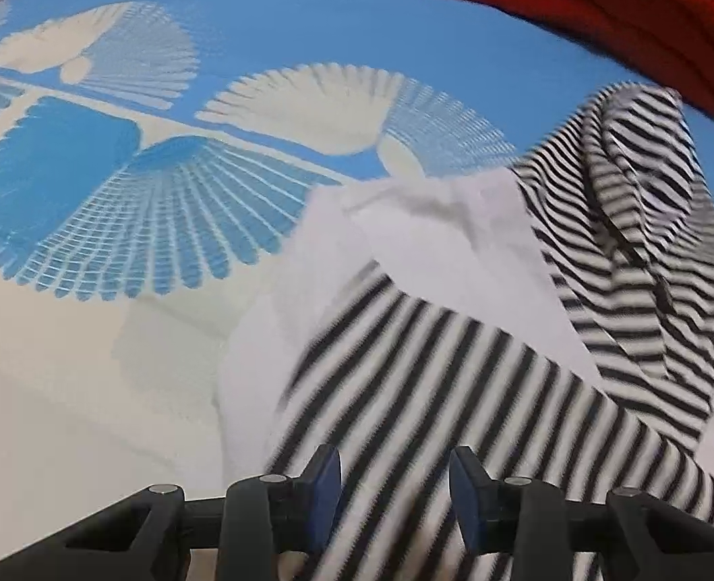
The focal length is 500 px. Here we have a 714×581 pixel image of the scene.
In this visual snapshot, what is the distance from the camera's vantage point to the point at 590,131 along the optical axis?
1.324ft

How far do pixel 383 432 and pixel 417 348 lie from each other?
0.050 meters

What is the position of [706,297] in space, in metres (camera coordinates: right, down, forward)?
(0.263, -0.001, 0.313)

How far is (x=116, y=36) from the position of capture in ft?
1.350

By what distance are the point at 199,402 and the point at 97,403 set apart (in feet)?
0.178

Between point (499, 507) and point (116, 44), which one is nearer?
point (499, 507)

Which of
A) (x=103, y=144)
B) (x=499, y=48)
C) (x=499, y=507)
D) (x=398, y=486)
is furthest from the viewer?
(x=499, y=48)

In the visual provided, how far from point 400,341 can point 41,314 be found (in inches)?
7.97

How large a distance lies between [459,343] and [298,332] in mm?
85

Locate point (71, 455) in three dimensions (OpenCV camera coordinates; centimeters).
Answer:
(-14.0, 7.5, 20.4)

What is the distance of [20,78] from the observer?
0.360 metres

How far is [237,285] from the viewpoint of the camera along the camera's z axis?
274 mm

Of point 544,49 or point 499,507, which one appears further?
point 544,49

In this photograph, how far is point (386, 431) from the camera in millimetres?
228

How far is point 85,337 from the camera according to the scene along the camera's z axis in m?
0.240

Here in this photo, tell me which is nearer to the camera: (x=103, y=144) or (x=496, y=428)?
(x=496, y=428)

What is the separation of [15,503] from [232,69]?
363 millimetres

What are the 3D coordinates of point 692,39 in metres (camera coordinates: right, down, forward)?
(0.423, -0.343, 0.486)

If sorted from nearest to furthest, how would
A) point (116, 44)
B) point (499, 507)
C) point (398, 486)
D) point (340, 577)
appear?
point (499, 507) → point (340, 577) → point (398, 486) → point (116, 44)

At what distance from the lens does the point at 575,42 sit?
1.884ft

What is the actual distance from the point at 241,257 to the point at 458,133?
0.695ft

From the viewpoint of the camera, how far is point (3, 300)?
0.795 ft

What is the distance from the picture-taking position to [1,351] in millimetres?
225
